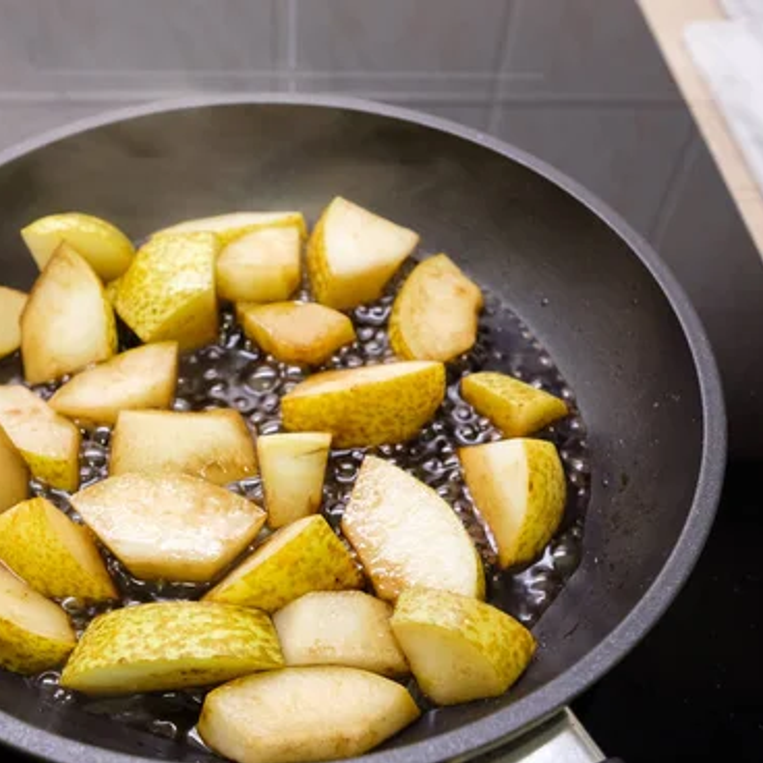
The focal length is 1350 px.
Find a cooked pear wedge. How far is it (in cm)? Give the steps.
Location: (171, 647)
Endpoints: (65, 666), (274, 635)
Size in pixels = √((274 - 65)² + (666 - 635)²) = 211 px
Real size ≈ 6.1 cm
Distance from the camera = focal length × real size / size in pixels = 1350 × 6.1 / 211 = 39.0 cm
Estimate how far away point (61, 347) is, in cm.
49.8
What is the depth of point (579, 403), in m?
0.49
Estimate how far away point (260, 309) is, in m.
0.51
